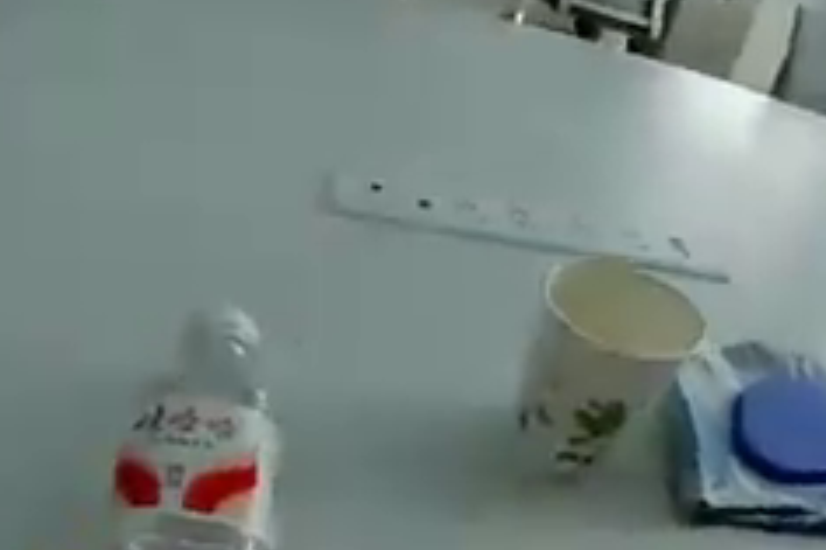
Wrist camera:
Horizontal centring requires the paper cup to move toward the left.
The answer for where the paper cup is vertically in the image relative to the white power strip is down.
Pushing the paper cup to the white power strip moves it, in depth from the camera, farther
